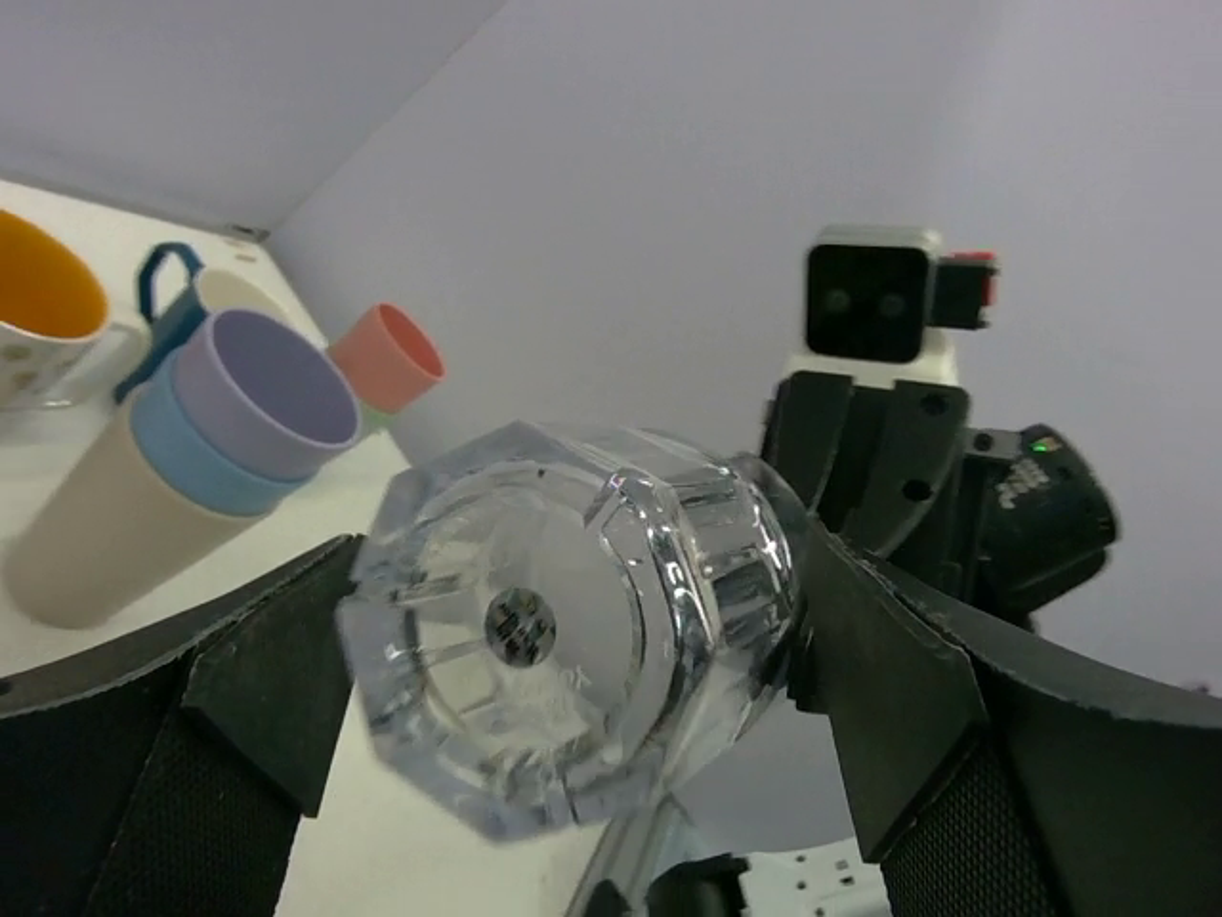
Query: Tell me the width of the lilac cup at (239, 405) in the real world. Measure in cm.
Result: Approx. 7.8 cm
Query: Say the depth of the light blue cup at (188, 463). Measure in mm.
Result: Approx. 332 mm
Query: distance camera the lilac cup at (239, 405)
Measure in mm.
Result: Approx. 320 mm
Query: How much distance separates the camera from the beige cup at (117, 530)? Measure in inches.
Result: Approx. 13.8 in
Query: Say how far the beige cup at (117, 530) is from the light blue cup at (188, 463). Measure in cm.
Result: Approx. 5.7 cm
